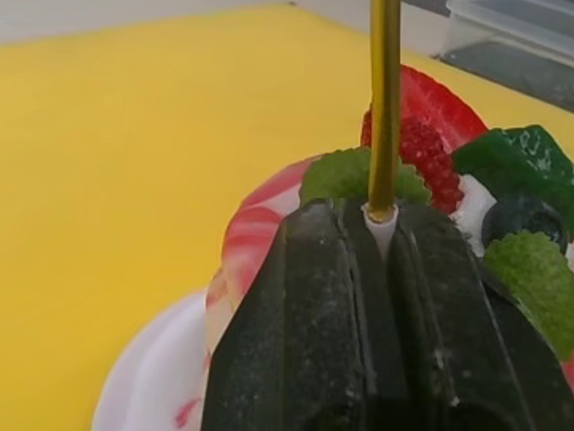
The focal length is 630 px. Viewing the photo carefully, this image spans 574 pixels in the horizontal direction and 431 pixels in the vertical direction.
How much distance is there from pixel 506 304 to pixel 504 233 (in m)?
0.033

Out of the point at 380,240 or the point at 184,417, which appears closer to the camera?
the point at 380,240

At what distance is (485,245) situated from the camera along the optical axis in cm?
10.0

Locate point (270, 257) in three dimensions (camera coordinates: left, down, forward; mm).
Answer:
(2, 5, 74)

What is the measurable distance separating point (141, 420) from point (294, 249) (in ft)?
0.312

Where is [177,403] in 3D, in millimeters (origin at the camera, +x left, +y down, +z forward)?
(26, 44, 155)

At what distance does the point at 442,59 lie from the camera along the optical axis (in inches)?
19.03

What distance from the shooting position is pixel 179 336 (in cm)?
17.4

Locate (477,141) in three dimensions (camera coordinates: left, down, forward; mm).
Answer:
(-36, -14, 117)

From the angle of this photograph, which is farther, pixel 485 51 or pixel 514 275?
pixel 485 51

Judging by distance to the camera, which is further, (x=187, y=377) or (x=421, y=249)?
(x=187, y=377)

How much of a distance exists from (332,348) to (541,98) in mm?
432

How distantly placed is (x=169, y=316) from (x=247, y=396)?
0.126m

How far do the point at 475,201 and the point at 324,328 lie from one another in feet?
0.182

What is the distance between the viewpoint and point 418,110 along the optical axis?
13.1 cm

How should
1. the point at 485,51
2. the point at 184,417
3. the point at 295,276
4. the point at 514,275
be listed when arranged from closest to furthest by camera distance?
the point at 295,276 → the point at 514,275 → the point at 184,417 → the point at 485,51

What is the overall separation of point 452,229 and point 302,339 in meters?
0.032

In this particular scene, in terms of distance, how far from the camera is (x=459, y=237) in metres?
0.082

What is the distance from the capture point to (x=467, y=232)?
103 mm

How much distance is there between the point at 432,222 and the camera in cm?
8.5

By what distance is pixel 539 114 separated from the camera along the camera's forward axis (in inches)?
16.23

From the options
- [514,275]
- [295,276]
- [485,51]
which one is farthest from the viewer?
[485,51]

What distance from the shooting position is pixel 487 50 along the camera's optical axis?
0.455 metres
